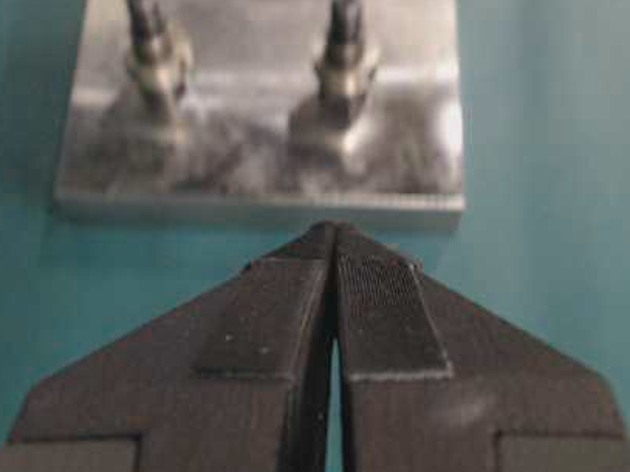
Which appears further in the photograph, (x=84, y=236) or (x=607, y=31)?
(x=607, y=31)

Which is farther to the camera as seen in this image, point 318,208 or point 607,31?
point 607,31

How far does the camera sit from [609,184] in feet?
1.26

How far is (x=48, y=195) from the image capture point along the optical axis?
386 mm

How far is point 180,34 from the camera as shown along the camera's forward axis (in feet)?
1.22

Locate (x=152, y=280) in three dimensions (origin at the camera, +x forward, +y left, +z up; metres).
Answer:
(0.369, 0.060, -0.017)

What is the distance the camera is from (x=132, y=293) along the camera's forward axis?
1.202 ft

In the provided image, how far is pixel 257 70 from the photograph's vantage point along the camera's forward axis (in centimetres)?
38.3

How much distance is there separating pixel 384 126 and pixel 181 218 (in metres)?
0.08

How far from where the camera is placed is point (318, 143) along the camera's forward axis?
14.49 inches

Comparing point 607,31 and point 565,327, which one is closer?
point 565,327

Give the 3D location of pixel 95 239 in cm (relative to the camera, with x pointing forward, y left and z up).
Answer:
(37.7, 8.3, -0.1)

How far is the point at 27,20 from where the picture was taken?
42.6 centimetres

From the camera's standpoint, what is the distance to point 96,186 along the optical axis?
0.36m

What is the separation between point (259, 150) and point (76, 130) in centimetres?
6.9

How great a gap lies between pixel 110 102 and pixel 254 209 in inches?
2.77

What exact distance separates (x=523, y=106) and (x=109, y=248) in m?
0.17

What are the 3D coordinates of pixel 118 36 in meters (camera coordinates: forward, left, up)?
(0.391, 0.078, 0.079)

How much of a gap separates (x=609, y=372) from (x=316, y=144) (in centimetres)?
13.5

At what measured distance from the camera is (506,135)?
395 millimetres

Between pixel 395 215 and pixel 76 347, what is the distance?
12.5 centimetres
